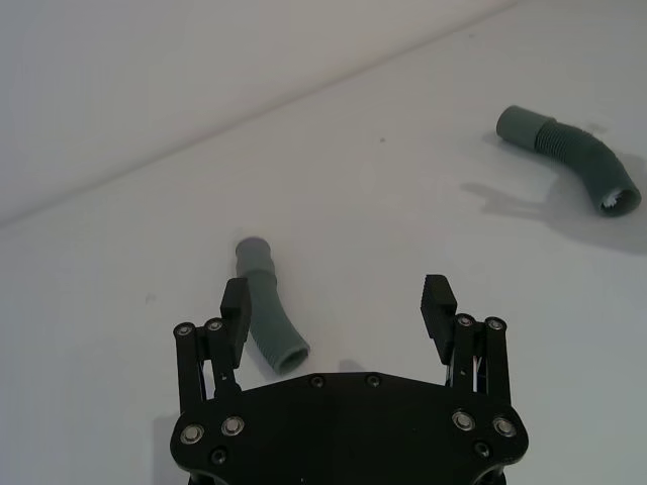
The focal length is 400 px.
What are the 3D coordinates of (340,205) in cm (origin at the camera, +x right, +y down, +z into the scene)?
(1.5, -3.3, 34.3)

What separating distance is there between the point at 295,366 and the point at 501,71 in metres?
0.49

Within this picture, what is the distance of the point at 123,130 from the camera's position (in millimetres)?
387

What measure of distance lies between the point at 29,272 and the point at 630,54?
2.369ft

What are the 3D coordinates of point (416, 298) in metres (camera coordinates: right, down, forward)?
(0.061, 0.036, 0.261)

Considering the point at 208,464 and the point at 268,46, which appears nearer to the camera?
the point at 208,464

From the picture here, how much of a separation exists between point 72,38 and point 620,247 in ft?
1.50

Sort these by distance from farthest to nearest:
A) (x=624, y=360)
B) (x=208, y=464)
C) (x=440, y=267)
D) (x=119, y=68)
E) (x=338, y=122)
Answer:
(x=338, y=122) > (x=119, y=68) > (x=440, y=267) > (x=624, y=360) > (x=208, y=464)

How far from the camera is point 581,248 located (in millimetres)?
280

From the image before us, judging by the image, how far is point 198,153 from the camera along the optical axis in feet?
1.44

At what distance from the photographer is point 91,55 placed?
13.47 inches

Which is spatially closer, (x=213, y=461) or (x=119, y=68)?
(x=213, y=461)

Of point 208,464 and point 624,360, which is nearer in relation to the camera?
point 208,464

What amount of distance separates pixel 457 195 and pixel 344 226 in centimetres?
10.2

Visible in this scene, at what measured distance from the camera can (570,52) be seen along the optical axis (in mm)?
543

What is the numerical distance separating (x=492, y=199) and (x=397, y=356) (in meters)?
0.17

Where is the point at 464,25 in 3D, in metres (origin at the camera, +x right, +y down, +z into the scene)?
(0.212, -0.327, 0.589)

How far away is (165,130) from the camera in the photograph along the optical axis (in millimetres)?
410

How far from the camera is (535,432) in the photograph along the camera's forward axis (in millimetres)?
194

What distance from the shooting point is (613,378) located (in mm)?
211

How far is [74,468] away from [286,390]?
17.1 cm

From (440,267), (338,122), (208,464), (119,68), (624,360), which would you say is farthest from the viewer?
(338,122)

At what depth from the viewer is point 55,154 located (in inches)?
14.30
